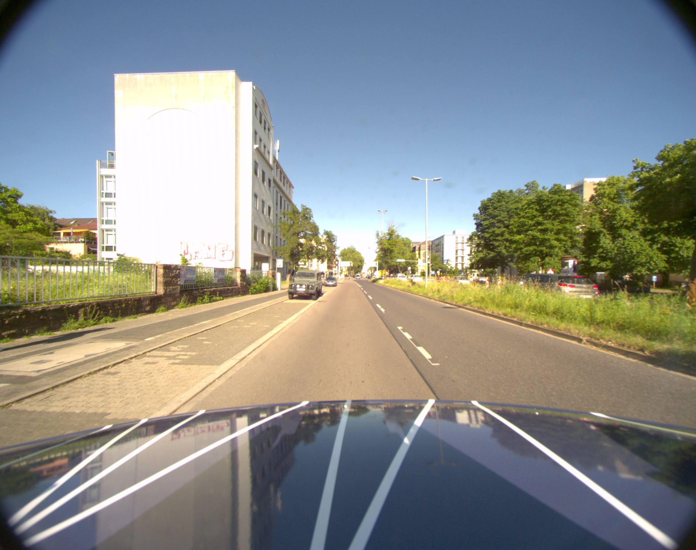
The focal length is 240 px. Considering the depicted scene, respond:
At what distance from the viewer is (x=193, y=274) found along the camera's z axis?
1163 cm

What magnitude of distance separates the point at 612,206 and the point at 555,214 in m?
21.2

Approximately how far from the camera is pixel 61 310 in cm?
622

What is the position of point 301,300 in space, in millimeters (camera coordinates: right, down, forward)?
(-3183, 1509, 16304)

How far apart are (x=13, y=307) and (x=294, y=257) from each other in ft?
93.2

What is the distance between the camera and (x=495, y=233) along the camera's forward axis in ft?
132

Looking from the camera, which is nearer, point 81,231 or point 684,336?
point 684,336

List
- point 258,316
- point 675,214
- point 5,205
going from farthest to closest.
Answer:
point 5,205 > point 675,214 > point 258,316

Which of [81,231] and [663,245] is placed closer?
[663,245]

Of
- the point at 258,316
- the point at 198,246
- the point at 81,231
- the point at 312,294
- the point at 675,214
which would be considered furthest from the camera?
the point at 81,231

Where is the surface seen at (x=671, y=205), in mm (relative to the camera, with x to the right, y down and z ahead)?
(21276, -4788, 16119)

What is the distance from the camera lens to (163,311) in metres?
9.32

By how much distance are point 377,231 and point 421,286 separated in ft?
89.0

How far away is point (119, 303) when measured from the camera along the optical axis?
7752mm

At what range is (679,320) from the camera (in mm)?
4950

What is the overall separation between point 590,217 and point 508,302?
49.8m

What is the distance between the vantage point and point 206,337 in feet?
21.6

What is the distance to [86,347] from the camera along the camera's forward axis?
5.36m

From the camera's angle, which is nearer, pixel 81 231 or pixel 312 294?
pixel 312 294

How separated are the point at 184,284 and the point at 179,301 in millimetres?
942

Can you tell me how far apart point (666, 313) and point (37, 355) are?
12.9 metres

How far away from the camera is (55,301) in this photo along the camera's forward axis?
24.4ft

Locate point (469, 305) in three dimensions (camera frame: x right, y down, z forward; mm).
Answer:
(5251, 1209, 10658)
